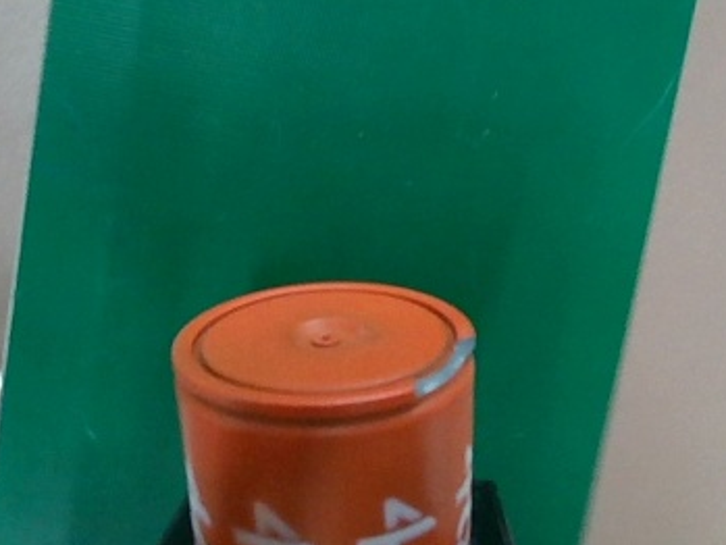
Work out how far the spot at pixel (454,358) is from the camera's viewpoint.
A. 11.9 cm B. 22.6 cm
A
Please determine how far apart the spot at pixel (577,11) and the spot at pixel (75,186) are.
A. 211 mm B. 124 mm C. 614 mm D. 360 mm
B
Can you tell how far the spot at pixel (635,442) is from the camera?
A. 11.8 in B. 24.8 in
A
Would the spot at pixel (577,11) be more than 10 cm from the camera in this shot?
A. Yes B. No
A
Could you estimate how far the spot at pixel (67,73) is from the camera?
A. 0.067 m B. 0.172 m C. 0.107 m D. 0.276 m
B
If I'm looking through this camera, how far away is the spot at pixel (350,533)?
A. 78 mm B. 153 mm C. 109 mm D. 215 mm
C
